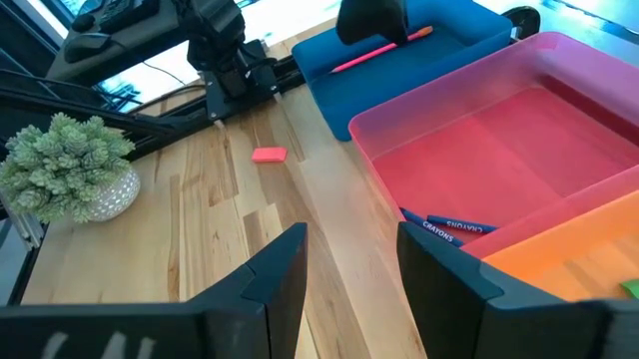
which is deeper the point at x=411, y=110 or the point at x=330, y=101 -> The point at x=330, y=101.
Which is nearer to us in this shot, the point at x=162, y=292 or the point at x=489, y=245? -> The point at x=489, y=245.
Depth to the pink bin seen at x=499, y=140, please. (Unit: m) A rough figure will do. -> Around 0.37 m.
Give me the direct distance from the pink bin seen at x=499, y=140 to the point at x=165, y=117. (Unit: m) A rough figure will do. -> Around 0.52 m.
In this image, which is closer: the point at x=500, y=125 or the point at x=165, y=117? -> The point at x=500, y=125.
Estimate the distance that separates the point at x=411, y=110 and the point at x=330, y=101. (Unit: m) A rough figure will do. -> Around 0.16 m.
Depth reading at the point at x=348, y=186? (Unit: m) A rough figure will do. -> Around 0.39 m.
